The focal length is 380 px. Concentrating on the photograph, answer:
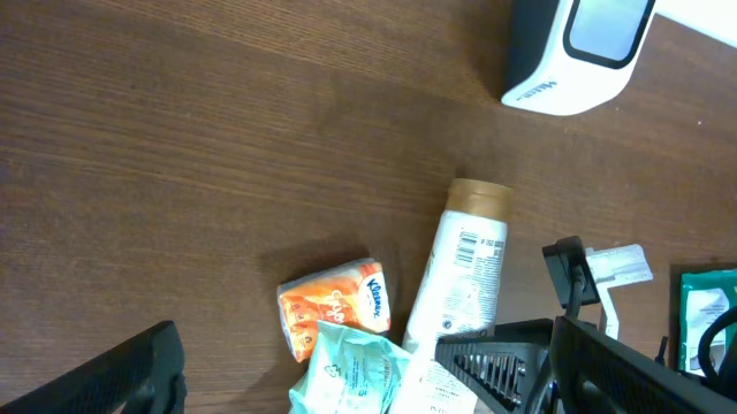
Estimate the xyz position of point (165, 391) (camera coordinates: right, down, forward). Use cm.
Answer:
(-4.8, 4.3, 8.7)

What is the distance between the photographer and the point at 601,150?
0.38 meters

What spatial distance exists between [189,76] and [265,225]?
0.11 m

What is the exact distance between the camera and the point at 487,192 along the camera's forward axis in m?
0.28

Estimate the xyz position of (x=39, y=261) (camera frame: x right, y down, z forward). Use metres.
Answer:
(-0.200, 0.032, 0.225)

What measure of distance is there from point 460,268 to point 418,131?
0.12 meters

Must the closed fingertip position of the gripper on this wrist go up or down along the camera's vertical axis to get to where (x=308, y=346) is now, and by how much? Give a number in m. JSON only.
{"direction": "down", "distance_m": 0.061}

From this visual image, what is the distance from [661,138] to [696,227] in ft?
0.38

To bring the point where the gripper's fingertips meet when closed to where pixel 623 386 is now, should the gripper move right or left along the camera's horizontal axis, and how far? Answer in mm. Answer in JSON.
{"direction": "right", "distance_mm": 49}

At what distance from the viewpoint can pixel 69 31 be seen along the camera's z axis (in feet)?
0.75

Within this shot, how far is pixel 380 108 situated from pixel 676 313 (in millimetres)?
411

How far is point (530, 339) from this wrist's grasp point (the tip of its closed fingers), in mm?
189

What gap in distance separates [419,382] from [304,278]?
116 mm

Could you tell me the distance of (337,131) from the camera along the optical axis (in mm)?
285

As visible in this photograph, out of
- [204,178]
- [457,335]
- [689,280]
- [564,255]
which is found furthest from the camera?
[689,280]

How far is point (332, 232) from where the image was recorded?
285 mm

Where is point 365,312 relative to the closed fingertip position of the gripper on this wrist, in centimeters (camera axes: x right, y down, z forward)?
(-0.1, 4.0, 17.0)

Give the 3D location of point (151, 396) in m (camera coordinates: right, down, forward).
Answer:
(-0.049, 0.042, 0.083)

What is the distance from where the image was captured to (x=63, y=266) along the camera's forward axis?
0.23 m

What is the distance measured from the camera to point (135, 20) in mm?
239

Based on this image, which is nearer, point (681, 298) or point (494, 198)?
point (494, 198)

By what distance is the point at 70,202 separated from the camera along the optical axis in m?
0.23

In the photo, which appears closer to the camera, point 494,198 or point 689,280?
point 494,198

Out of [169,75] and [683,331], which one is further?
[683,331]

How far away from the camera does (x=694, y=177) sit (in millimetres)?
425

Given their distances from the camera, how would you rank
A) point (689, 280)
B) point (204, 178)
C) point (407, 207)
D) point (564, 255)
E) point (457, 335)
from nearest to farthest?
point (564, 255) → point (204, 178) → point (457, 335) → point (407, 207) → point (689, 280)

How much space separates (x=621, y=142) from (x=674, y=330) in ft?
0.74
